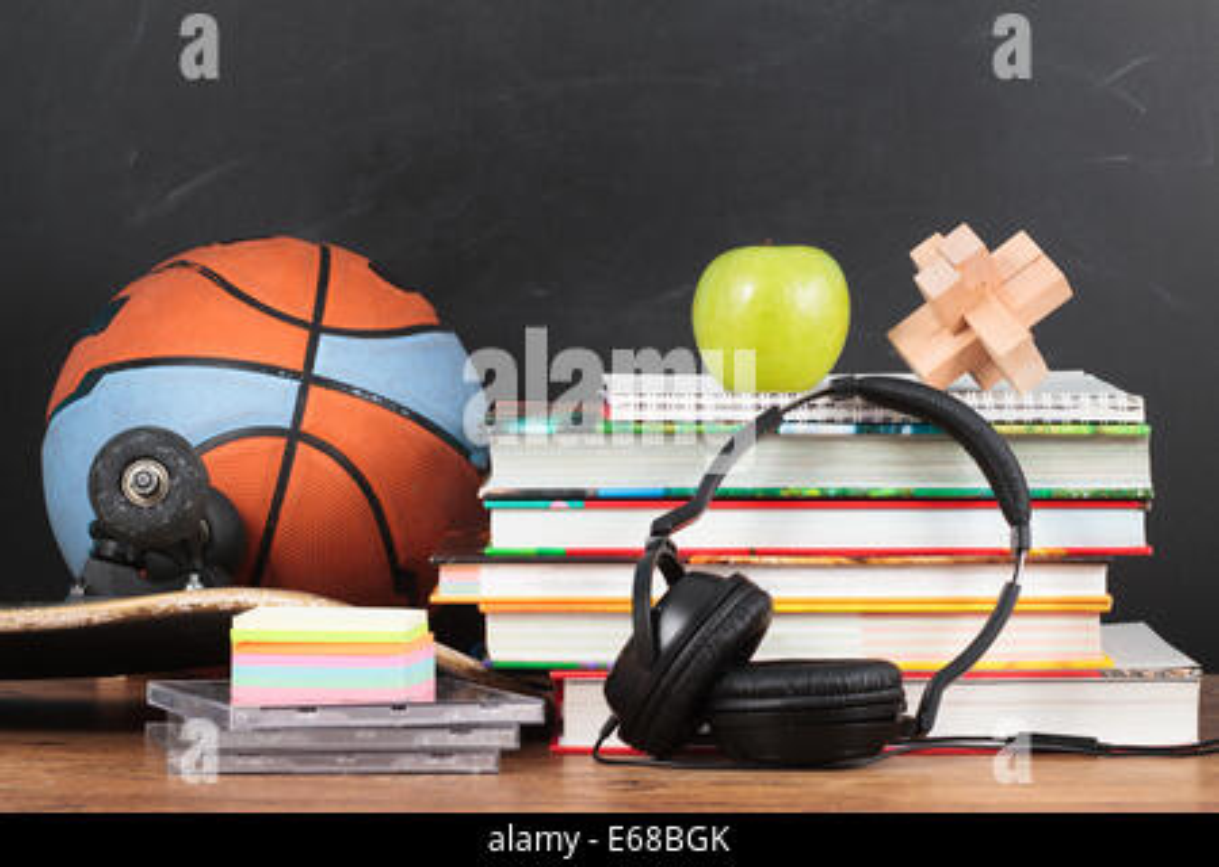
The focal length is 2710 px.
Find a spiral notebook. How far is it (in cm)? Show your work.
Position in the image: (749, 405)
Edges: (602, 394), (1144, 410)
Apparent size = √((1144 - 602)² + (410 - 394)²) = 542 px
Actual size ≈ 22.7 cm
Depth = focal length × actual size / apparent size = 2710 × 22.7 / 542 = 113.5 cm
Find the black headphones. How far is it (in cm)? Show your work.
Position in the image: (735, 621)
Edges: (594, 751), (1006, 442)
Apparent size = √((1006 - 594)² + (751 - 442)²) = 515 px
Actual size ≈ 20.3 cm
Depth = focal length × actual size / apparent size = 2710 × 20.3 / 515 = 106.8 cm
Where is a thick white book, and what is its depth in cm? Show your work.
Position in the image: (773, 581)
Edges: (437, 586), (1103, 581)
Apparent size = √((1103 - 437)² + (586 - 581)²) = 666 px
Actual size ≈ 27.8 cm
Depth = focal length × actual size / apparent size = 2710 × 27.8 / 666 = 113.1 cm
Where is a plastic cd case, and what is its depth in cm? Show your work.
Position in the image: (350, 716)
Edges: (150, 703), (543, 711)
Apparent size = √((543 - 150)² + (711 - 703)²) = 393 px
Actual size ≈ 15.9 cm
Depth = focal length × actual size / apparent size = 2710 × 15.9 / 393 = 109.6 cm
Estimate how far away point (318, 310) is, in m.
1.272
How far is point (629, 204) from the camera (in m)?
1.467
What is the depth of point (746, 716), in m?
1.071
